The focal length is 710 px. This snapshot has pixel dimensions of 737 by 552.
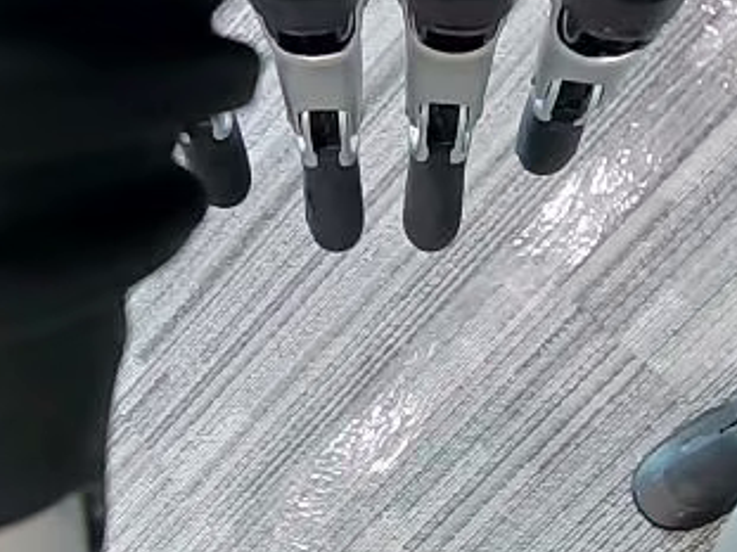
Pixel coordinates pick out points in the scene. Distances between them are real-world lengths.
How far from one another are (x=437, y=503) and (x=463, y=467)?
3.6cm

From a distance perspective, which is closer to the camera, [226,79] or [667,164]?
[226,79]

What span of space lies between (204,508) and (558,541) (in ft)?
1.010

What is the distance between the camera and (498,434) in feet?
1.810

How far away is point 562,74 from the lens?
5.00 inches

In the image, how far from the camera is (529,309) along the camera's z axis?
55.2 cm

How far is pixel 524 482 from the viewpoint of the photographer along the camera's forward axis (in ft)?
1.778

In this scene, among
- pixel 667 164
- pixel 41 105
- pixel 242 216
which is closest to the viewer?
pixel 41 105

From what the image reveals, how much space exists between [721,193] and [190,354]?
46.6cm

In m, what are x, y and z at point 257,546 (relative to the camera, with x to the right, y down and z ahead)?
(-0.095, 0.232, 0.617)

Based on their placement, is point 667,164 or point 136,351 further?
point 136,351

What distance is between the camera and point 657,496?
495mm

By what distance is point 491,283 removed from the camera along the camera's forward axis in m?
0.565

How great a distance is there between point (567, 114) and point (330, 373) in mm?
485

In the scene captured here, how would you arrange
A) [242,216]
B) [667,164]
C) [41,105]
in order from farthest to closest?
[242,216], [667,164], [41,105]

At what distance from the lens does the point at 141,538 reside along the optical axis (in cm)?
66.2

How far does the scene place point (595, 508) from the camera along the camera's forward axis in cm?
52.2

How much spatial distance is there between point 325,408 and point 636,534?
26.1 cm

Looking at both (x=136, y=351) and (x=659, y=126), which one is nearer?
(x=659, y=126)

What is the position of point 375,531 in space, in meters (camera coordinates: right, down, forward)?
(0.006, 0.208, 0.580)

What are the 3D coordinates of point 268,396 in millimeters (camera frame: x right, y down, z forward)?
(-87, 105, 626)

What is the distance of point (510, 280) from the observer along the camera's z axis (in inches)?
22.03

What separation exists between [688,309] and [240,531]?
1.356ft
